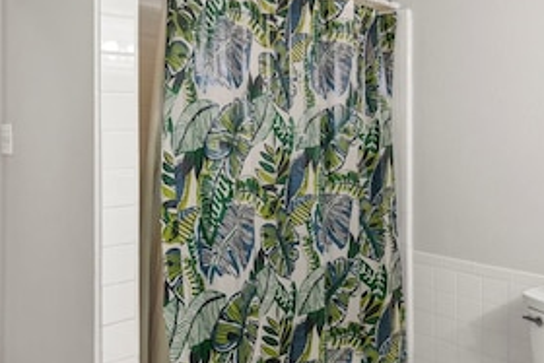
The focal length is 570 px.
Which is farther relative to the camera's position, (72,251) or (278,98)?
(278,98)

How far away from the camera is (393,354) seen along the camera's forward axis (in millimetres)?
2592

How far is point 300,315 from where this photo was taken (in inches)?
85.7

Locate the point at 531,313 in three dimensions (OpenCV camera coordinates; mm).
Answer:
(924, 462, 2211)

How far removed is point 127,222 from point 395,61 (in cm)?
157

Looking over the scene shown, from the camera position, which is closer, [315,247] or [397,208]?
[315,247]

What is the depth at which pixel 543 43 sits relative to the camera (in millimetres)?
2245

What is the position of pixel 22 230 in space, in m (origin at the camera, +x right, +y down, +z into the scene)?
(-0.85, 0.16, 1.90)

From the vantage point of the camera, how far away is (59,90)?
5.41 ft

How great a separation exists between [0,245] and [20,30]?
2.56 ft

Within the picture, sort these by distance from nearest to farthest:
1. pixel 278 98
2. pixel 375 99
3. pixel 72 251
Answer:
1. pixel 72 251
2. pixel 278 98
3. pixel 375 99

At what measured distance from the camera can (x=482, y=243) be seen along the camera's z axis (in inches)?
97.7

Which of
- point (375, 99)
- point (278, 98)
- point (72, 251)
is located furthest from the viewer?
point (375, 99)

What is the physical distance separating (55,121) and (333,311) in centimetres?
129

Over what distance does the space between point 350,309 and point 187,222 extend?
3.13ft

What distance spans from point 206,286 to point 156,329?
203 millimetres

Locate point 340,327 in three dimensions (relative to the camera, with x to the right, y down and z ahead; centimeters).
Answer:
(26, 56, 237)

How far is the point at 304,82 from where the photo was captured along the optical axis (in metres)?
2.08

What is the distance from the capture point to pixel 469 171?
8.18 feet

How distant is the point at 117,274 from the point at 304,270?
80 centimetres

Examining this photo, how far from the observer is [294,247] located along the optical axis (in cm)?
212

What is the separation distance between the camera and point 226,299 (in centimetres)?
189
